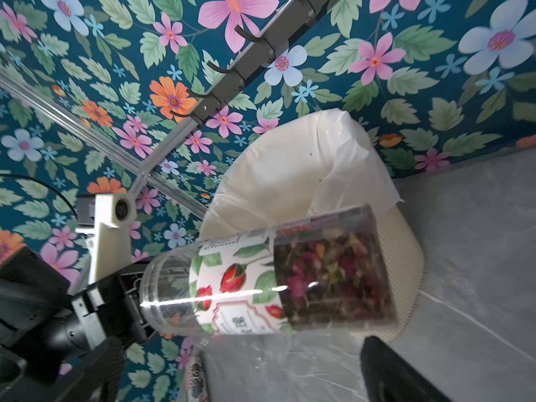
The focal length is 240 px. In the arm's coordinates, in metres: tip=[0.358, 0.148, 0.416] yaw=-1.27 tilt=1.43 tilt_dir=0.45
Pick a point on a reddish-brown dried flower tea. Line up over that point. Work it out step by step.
Reddish-brown dried flower tea: pixel (335, 278)
Going straight down, the gripper lands: below the picture
Offset right in the picture ≈ 0.033 m
Offset up in the picture ≈ 0.033 m
Picture right, in the arm's axes = (cos(yaw), sin(yaw)) = (cos(-1.27), sin(-1.27)) = (0.296, -0.955)
Picture up, in the arm's axes = (-sin(yaw), cos(yaw)) = (0.955, 0.296)
Move = offset right × picture right + offset up × picture up = 0.033 × (0.296, -0.955) + 0.033 × (0.955, 0.296) = (0.041, -0.022) m
Goal = tip + move = (0.358, 0.148) + (0.041, -0.022) = (0.399, 0.126) m
Length of the move = √(0.041² + (-0.022)²) = 0.047 m
Lined up before the move (within 0.02 m)? 0.047 ≥ 0.02, so no
